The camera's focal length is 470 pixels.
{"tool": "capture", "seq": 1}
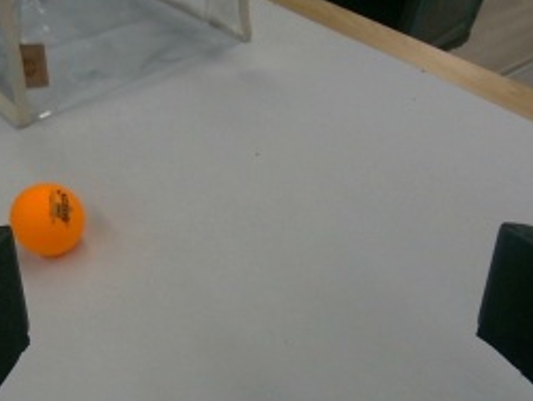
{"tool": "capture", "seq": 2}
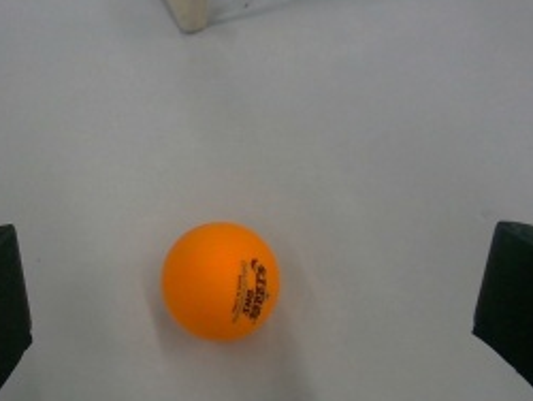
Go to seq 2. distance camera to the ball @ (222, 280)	143mm
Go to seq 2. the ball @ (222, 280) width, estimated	38mm
